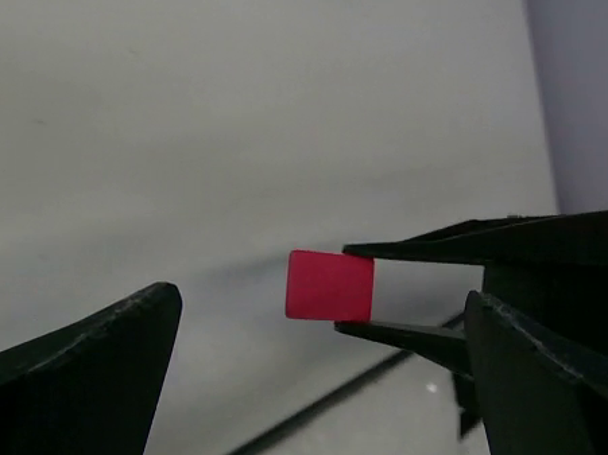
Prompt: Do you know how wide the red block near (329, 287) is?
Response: 1.6 in.

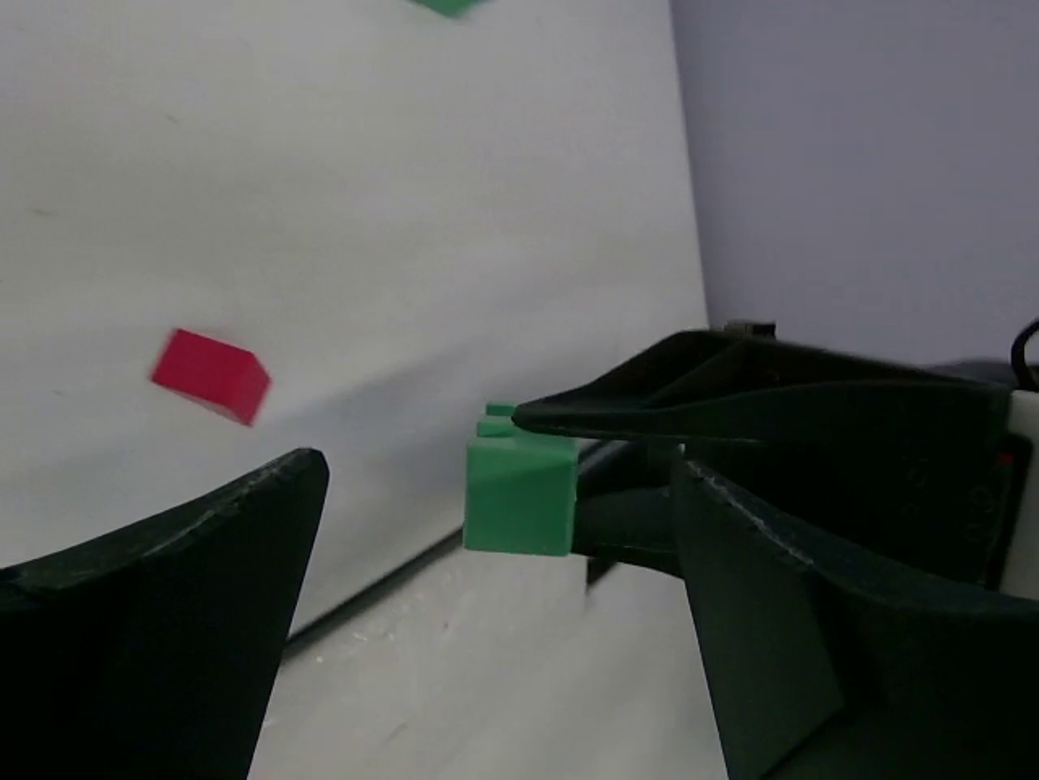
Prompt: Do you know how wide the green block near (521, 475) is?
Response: 1.1 in.

